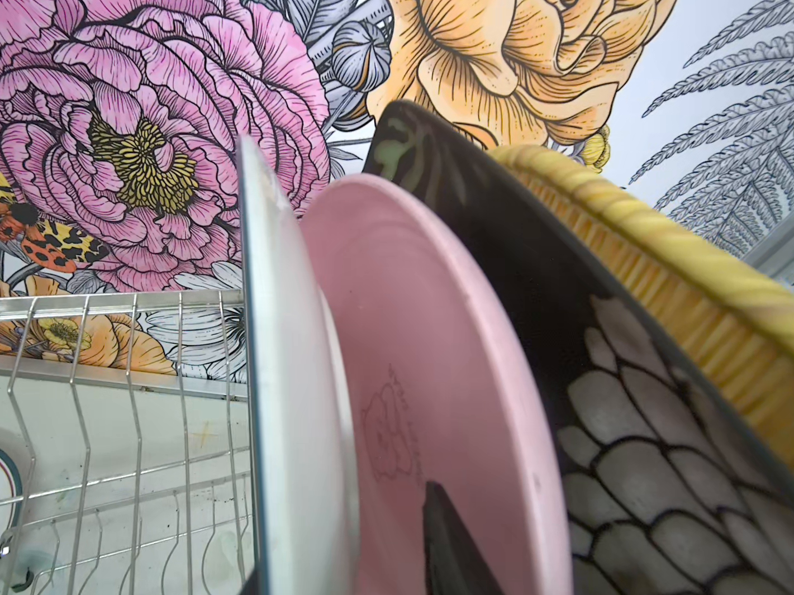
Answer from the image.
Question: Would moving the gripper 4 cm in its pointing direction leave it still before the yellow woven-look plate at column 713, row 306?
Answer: Nope.

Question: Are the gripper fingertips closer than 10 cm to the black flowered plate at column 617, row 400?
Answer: Yep.

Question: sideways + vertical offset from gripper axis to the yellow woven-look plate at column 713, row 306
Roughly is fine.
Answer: The sideways and vertical offset from the gripper's axis to the yellow woven-look plate at column 713, row 306 is 9 cm right and 4 cm up.

